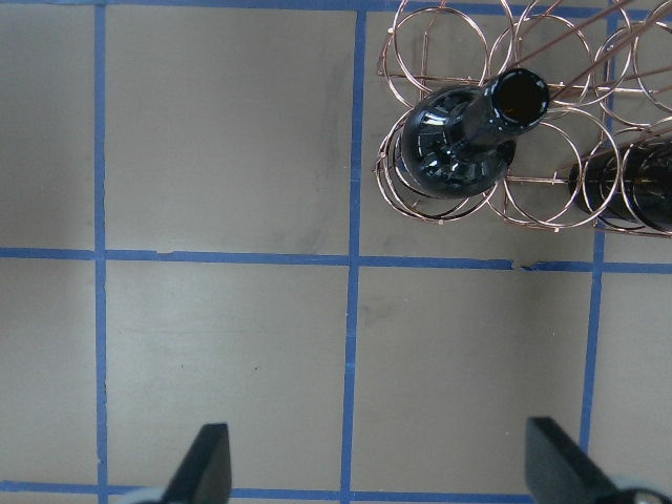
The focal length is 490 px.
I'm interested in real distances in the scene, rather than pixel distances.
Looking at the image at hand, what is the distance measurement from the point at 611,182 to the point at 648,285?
0.531 feet

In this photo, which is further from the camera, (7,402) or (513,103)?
(7,402)

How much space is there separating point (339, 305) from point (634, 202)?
0.859 feet

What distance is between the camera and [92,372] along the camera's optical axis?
1.563ft

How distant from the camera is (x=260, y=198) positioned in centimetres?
46.4

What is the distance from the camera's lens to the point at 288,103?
45.7 cm

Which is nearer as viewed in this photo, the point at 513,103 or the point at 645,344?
the point at 513,103

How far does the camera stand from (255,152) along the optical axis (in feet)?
1.509

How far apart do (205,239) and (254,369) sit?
135 mm

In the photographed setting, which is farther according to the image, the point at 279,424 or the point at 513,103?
the point at 279,424

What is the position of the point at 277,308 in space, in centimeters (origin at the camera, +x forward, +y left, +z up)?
(47.2, 6.3, -5.8)

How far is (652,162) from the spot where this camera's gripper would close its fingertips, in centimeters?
28.4

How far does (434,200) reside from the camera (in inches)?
18.24

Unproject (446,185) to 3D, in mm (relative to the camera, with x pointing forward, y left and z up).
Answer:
(304, -65, 40)

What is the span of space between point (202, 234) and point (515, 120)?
0.333 meters

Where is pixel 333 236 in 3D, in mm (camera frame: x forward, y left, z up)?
(467, 9, 12)

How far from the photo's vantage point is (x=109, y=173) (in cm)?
46.1

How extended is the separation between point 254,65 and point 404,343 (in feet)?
0.990

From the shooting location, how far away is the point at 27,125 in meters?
0.456

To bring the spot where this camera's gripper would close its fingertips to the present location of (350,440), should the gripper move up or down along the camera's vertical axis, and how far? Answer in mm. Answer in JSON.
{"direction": "down", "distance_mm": 131}

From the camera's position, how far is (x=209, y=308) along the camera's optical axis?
0.472 metres

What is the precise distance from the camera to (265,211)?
46.5 cm

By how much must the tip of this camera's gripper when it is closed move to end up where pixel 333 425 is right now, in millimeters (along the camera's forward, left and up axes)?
(323, 20, -116)

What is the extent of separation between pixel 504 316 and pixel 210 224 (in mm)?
299

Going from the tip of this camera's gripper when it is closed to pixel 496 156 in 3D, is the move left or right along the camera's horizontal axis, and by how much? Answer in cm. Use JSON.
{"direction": "right", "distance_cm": 8.1}
